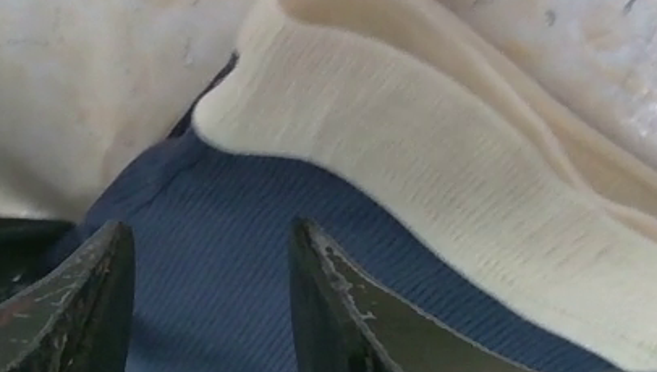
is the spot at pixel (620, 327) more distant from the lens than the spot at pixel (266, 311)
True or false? False.
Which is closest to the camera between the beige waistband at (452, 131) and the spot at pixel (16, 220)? The beige waistband at (452, 131).
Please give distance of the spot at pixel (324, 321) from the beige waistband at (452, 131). 5.5 cm.
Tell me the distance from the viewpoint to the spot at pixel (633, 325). 15.3 cm.
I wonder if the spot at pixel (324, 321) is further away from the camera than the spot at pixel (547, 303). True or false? False.
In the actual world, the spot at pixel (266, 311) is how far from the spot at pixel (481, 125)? 8.2 cm.
